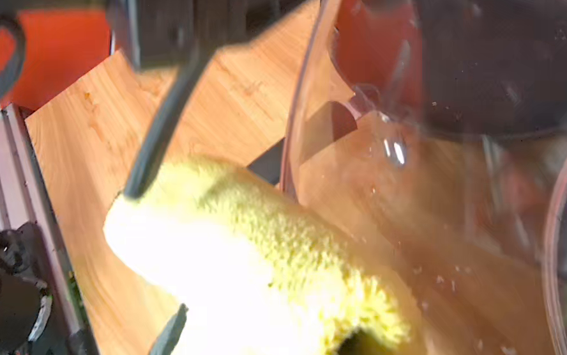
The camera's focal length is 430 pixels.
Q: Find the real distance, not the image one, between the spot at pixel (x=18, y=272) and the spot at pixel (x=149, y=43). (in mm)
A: 464
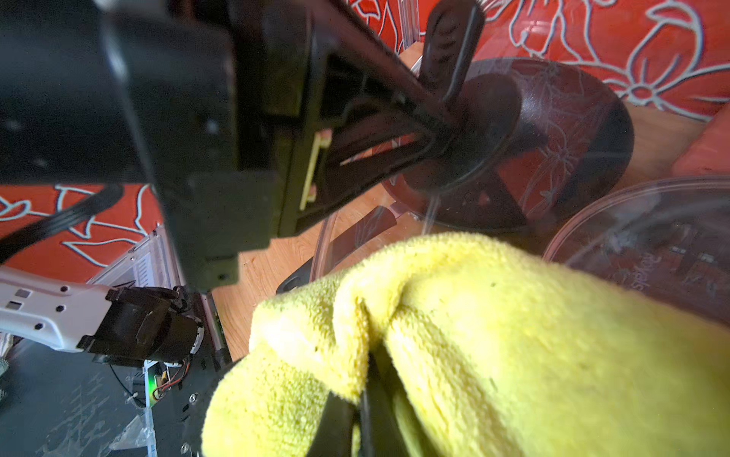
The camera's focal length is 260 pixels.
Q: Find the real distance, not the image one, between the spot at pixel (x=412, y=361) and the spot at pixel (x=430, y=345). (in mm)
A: 7
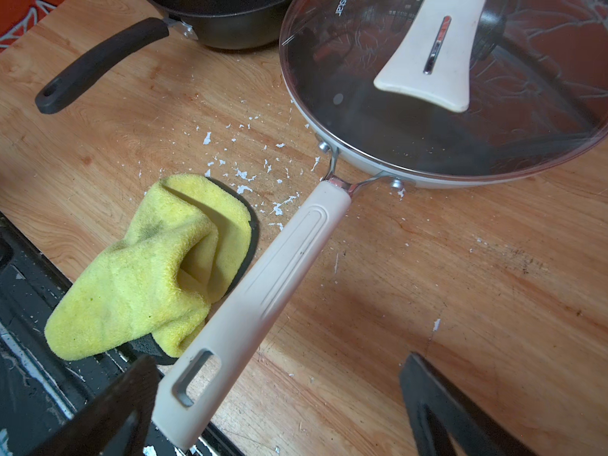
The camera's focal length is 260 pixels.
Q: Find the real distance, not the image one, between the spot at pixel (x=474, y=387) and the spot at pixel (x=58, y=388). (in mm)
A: 392
